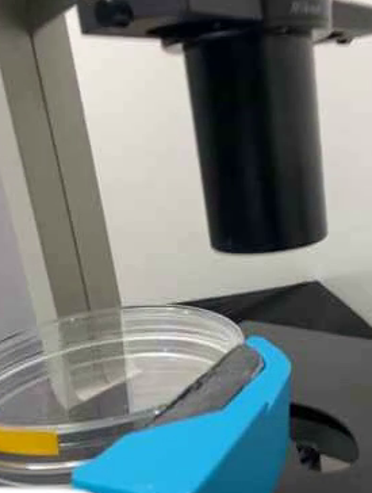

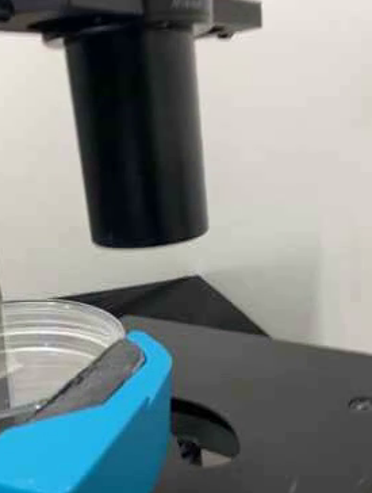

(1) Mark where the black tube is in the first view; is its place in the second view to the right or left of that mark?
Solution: Left
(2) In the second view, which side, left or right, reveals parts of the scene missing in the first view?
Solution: Right
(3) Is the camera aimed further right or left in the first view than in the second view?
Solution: Left
